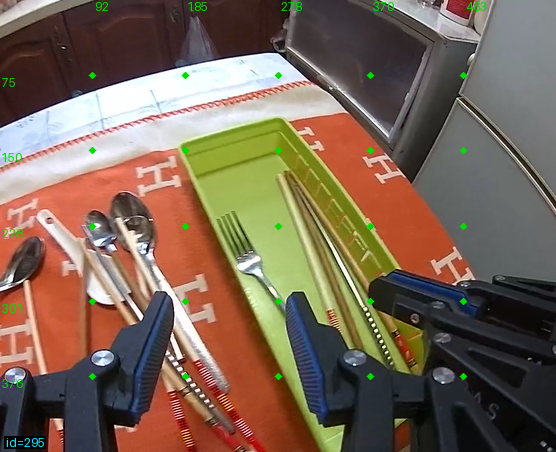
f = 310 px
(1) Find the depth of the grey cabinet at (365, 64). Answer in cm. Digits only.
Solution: 71.7
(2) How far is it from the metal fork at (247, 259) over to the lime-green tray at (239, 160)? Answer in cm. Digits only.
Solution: 12.0
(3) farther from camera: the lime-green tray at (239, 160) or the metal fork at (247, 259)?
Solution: lime-green tray
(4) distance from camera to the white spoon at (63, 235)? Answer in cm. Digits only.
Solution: 23.7
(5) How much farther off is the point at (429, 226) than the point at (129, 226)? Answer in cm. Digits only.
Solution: 5.6
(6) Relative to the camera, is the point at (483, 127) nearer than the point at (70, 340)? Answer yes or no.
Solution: No
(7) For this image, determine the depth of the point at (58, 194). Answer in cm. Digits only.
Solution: 28.5
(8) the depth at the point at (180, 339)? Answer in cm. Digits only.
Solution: 21.7
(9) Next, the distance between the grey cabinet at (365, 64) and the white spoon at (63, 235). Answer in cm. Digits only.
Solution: 78.0
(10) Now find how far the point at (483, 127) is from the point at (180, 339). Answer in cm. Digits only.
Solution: 63.2
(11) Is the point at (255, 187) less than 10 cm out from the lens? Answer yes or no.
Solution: No
